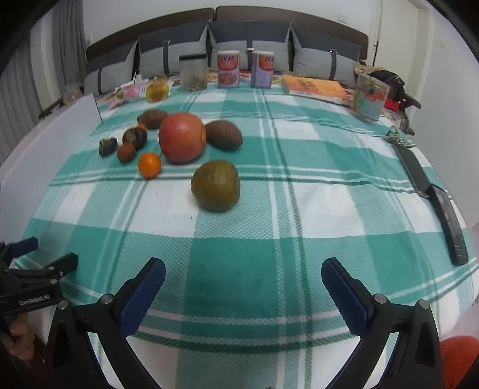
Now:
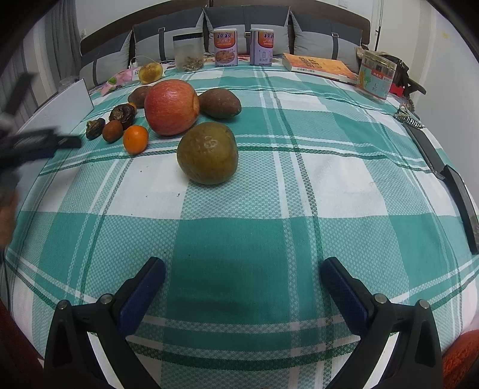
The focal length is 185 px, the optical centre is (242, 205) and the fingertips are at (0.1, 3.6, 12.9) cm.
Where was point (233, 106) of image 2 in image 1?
[235, 139]
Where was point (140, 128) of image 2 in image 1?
[154, 156]
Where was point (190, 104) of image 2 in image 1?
[199, 136]
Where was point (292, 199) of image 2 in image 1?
[283, 223]
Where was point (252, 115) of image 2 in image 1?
[252, 145]
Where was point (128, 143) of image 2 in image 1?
[143, 169]
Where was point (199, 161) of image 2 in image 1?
[209, 193]
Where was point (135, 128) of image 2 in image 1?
[149, 155]
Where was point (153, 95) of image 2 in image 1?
[167, 128]
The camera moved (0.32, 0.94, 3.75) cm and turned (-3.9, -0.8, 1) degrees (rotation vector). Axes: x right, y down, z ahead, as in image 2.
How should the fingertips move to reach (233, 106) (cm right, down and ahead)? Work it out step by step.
In image 1: (235, 139)
Lens distortion: too large to triangulate
Depth by eye ≈ 18.5 cm
Right of the camera ≈ -1.0 cm
Down from the camera ≈ -11.1 cm
From the fingertips = (right, down, depth) − fingertips = (-1.0, -11.1, 18.5) − (0.1, 3.6, 12.9) = (-1.1, -14.7, 5.6) cm
Would the fingertips close on that exact spot? no
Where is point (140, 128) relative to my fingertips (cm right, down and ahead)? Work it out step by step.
In image 1: (154, 156)
Lens distortion: too large to triangulate
Depth by eye ≈ 16.7 cm
Right of the camera ≈ -11.1 cm
Down from the camera ≈ -8.5 cm
From the fingertips = (right, down, depth) − fingertips = (-11.1, -8.5, 16.7) − (0.1, 3.6, 12.9) = (-11.2, -12.1, 3.8) cm
Would the fingertips close on that exact spot? no
